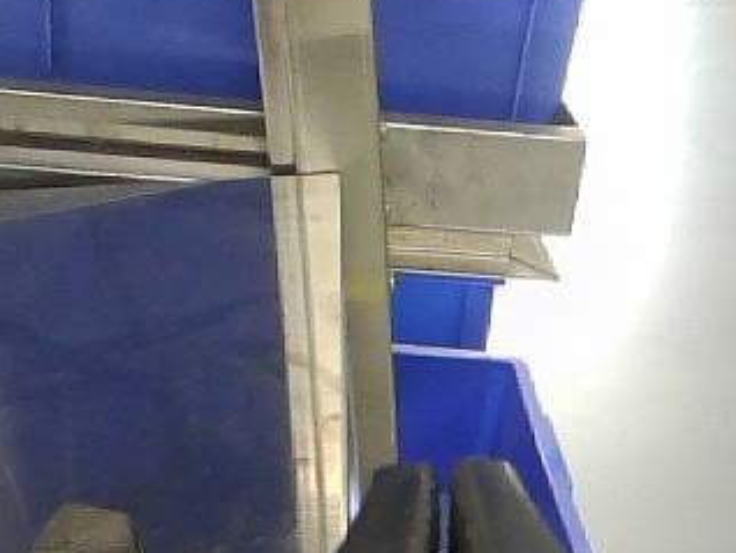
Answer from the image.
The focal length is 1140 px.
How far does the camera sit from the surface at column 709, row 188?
288 centimeters
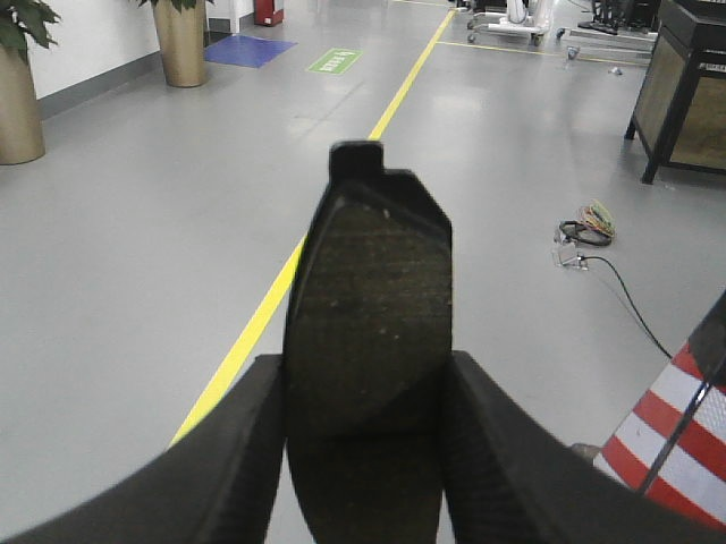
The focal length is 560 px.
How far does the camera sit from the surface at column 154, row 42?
381 centimeters
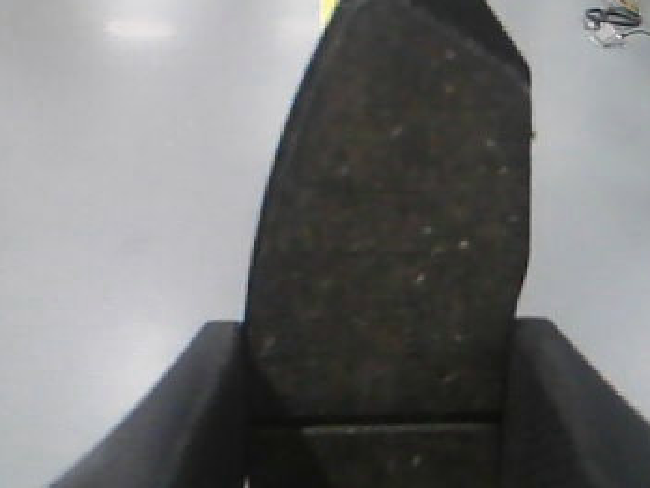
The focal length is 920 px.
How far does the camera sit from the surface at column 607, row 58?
288 centimeters
